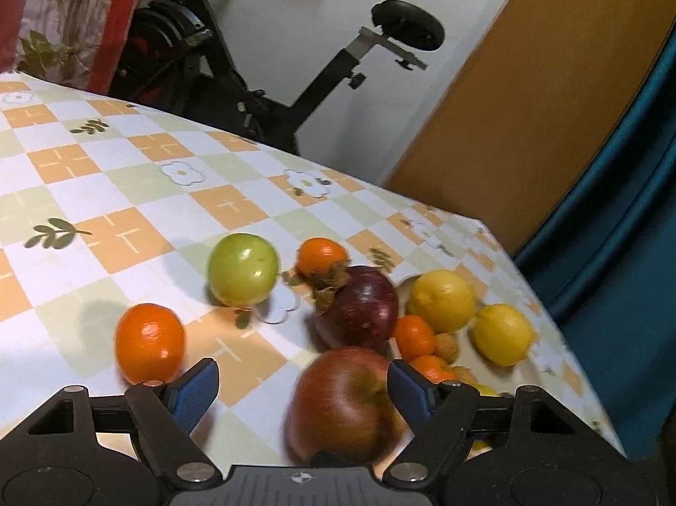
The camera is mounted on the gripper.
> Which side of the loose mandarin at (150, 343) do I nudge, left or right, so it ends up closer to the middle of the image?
left
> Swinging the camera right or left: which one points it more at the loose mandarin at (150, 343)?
left
